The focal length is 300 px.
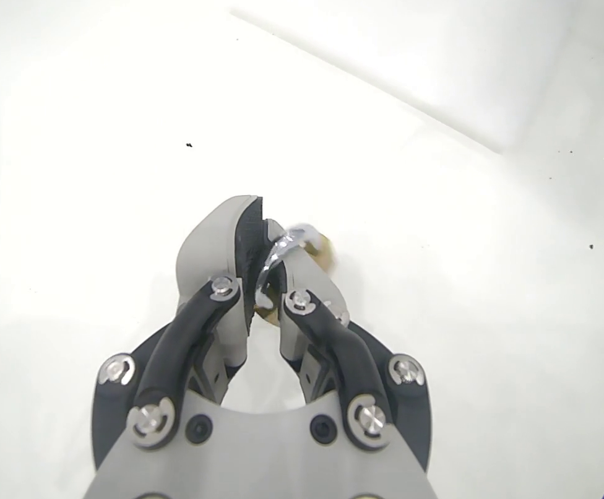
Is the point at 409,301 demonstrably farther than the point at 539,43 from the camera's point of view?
No

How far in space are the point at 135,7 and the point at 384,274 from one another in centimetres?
24.3

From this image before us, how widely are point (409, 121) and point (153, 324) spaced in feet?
0.625

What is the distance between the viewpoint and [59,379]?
15.1cm

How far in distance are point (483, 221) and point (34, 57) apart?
31.3 centimetres

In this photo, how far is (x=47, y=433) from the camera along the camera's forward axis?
148 millimetres

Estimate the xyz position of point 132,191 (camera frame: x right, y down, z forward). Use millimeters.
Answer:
(-101, -34, 164)

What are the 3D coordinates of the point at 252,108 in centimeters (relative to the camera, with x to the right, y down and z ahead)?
(-3.0, -8.7, 17.4)

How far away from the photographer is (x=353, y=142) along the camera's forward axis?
0.576 feet

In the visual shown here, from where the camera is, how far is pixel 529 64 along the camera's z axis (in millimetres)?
188

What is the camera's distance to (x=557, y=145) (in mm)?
184

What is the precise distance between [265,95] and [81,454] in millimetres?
232

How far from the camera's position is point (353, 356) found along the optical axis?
0.075m

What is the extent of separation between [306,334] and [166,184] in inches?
5.15

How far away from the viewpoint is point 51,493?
0.477ft

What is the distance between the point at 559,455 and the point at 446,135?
18.7cm

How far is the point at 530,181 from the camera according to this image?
0.592 feet

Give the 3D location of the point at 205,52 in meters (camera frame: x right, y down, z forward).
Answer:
(-0.062, -0.129, 0.176)

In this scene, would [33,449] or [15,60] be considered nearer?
[33,449]

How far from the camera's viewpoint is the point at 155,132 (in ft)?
0.553
